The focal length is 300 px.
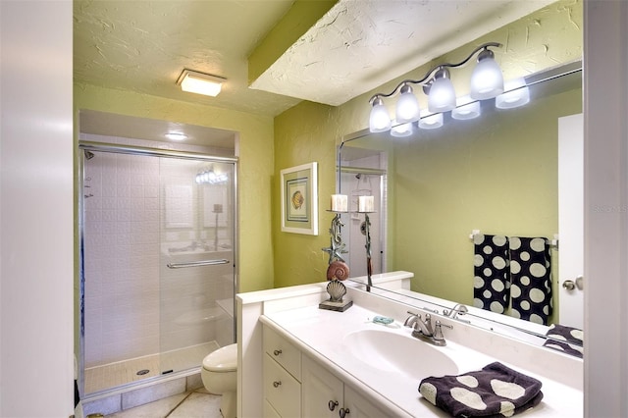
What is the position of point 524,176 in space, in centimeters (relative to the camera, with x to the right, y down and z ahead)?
(76, -12, 107)

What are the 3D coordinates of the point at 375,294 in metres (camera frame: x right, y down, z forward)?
(0.34, 0.47, 1.64)

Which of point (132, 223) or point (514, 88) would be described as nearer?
point (514, 88)

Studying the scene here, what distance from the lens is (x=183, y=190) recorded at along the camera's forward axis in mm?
2768

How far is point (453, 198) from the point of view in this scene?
4.26ft

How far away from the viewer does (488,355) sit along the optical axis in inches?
43.1

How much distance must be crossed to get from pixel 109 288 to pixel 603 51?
3.46 m

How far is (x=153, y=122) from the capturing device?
2.36m

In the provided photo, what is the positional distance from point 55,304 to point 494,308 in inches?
52.5

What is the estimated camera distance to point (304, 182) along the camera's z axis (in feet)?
7.45

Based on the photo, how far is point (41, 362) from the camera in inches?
14.2

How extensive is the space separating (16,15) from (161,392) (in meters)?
2.77

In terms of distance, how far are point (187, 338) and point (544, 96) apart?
10.3 ft

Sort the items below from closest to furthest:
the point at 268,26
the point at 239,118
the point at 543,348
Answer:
the point at 543,348, the point at 268,26, the point at 239,118

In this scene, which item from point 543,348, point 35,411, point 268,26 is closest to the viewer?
point 35,411

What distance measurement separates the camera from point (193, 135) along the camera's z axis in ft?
9.27

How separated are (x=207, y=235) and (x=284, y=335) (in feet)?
5.62

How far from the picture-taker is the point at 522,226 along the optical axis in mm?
1082

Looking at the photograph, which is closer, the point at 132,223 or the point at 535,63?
the point at 535,63

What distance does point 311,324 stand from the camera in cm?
144

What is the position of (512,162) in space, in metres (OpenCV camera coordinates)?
(0.74, -0.17, 1.11)

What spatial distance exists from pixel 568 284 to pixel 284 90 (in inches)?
60.8
